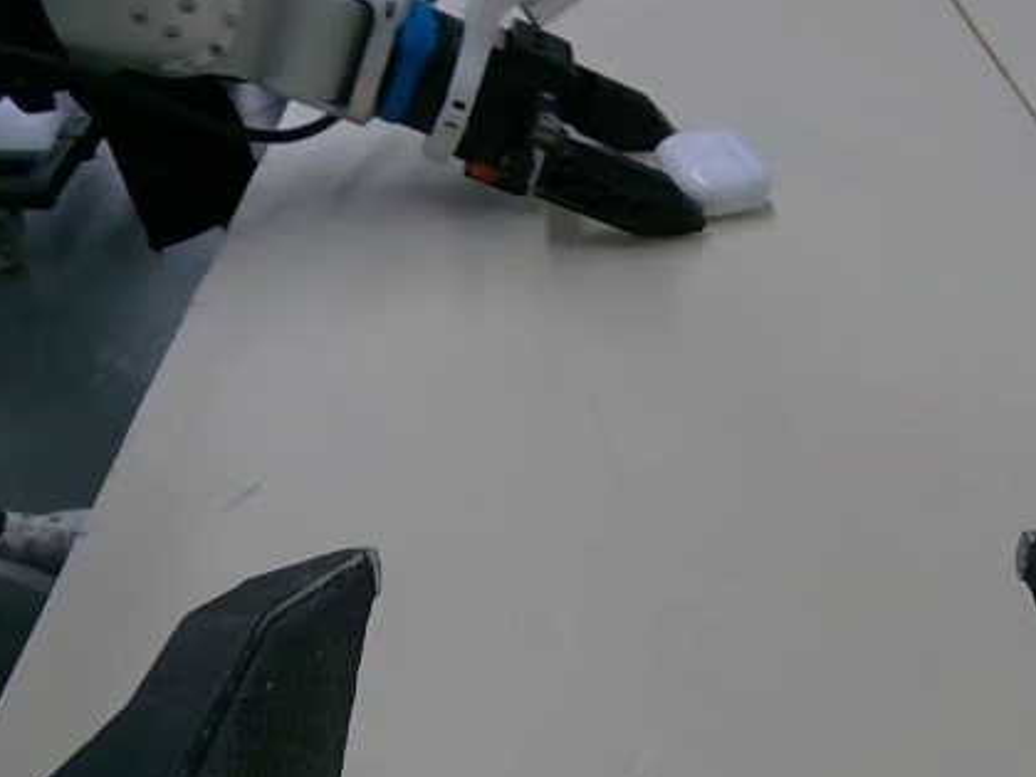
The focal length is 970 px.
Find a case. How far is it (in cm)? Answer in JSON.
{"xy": [718, 169], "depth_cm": 43.3}
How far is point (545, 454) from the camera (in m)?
0.326
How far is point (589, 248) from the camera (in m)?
0.413
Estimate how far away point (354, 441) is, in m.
0.323
